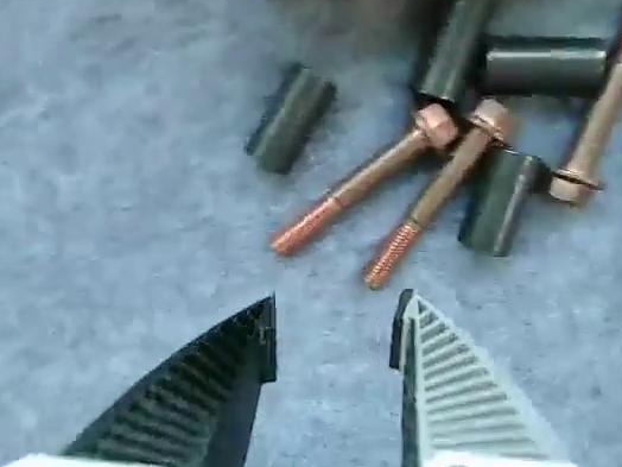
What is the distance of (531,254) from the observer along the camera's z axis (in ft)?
0.61

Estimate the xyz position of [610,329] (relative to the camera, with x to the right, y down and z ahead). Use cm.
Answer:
(10.5, 3.4, 19.0)

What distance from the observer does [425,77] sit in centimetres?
16.4

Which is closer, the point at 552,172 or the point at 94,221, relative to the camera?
the point at 552,172

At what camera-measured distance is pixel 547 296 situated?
19.0 cm

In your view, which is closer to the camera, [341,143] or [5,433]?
[341,143]

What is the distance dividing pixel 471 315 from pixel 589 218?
0.168ft

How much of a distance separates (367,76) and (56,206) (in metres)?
0.12

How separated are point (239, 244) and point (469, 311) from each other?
8.7cm

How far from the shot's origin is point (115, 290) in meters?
0.20

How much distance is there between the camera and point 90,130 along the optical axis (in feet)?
0.62

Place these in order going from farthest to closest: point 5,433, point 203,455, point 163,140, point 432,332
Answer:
point 5,433 → point 163,140 → point 432,332 → point 203,455

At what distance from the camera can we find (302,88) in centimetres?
17.0

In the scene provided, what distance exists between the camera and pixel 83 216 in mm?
197

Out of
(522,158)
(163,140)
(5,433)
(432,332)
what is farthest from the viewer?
(5,433)

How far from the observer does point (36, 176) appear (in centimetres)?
19.6

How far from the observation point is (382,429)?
0.683ft

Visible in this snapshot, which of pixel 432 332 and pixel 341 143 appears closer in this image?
pixel 432 332

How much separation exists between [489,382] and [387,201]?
0.10 m

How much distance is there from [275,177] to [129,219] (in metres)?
0.06

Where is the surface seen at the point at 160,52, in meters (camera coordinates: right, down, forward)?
(-0.051, -0.062, 0.183)

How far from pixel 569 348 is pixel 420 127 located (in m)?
0.10

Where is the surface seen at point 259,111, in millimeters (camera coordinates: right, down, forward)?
(-18, -42, 184)
